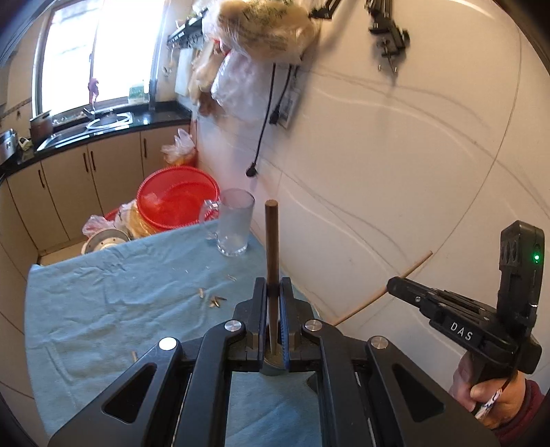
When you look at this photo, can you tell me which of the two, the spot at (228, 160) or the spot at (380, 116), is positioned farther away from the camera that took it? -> the spot at (228, 160)
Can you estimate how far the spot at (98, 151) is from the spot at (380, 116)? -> 1415 mm
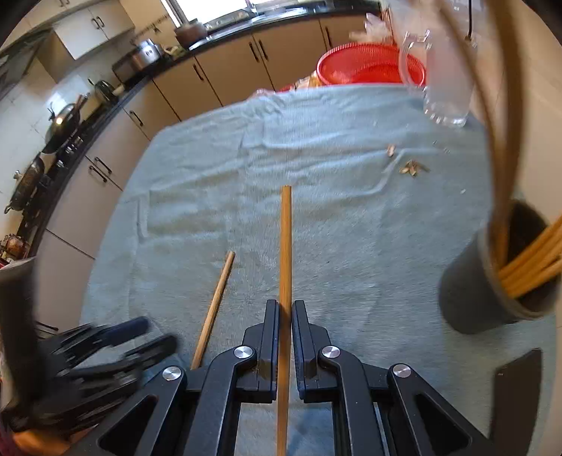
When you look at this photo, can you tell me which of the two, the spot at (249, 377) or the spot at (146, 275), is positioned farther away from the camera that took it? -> the spot at (146, 275)
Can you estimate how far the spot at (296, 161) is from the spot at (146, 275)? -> 256 mm
